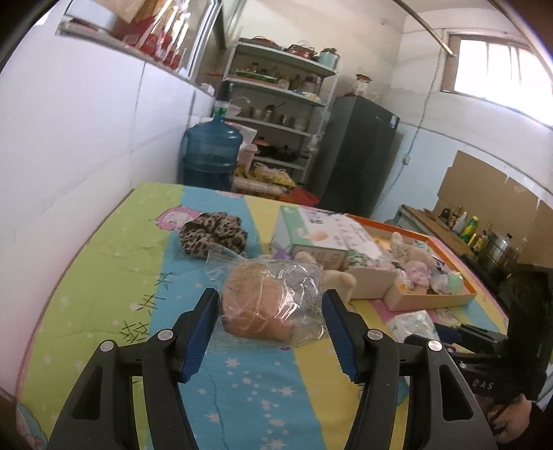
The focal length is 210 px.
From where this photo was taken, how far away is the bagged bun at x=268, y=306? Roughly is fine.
10 cm
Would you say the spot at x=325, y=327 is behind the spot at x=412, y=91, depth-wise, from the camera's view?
no
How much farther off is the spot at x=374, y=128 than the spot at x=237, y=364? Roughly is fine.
157 cm
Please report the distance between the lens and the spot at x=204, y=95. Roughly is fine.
101 cm
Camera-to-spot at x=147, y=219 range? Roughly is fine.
29 cm
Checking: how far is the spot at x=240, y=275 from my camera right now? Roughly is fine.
12 cm
